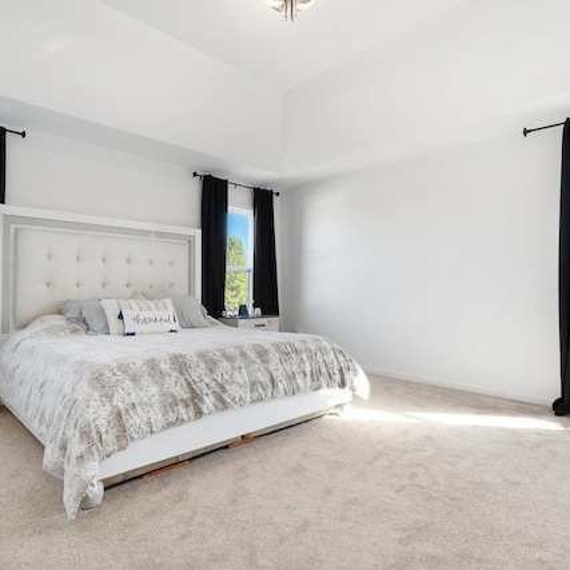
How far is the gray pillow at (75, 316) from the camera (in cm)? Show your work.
Opposite edges: (83, 299), (83, 329)
True size ≈ 25.3 cm
Size in pixels = 329 − 299 = 30 px
Focal length ≈ 410 px
Depth = focal length × true size ÷ size in pixels = 410 × 25.3 ÷ 30 = 345.8 cm
